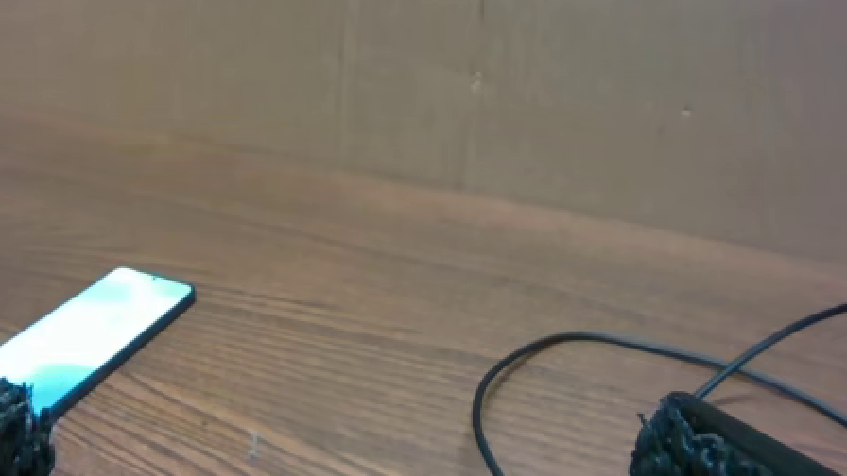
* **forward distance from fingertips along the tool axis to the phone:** 0.242 meters
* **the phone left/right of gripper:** Left
